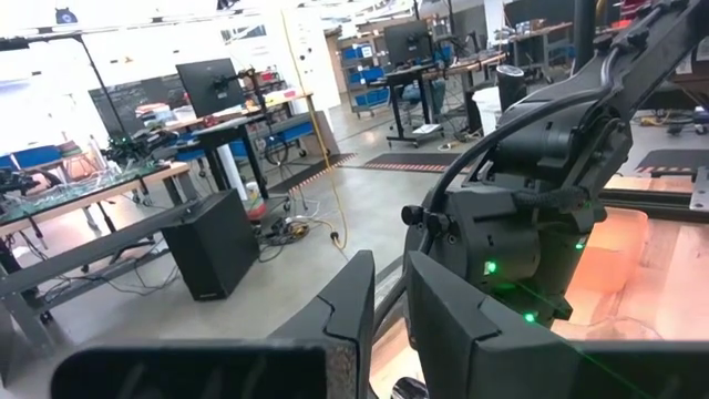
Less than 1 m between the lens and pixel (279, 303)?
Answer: Nope
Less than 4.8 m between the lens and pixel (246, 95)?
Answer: Yep
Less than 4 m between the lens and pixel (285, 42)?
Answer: Nope
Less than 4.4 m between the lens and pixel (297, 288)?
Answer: Yep
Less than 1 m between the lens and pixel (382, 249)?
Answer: Nope
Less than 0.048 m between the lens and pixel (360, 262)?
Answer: Nope
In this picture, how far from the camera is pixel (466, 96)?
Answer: 4.38 m
